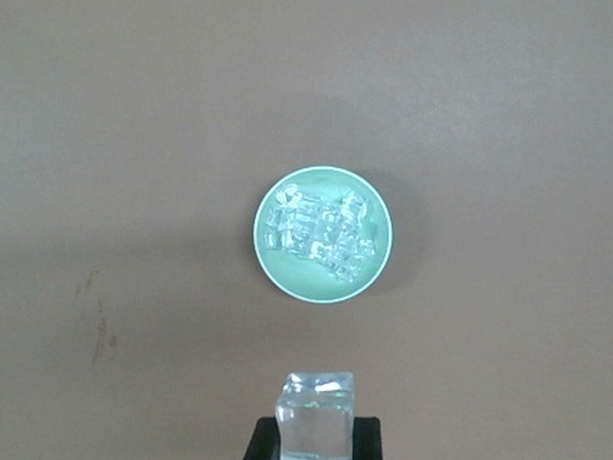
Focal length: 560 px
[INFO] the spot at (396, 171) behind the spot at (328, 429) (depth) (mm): 430
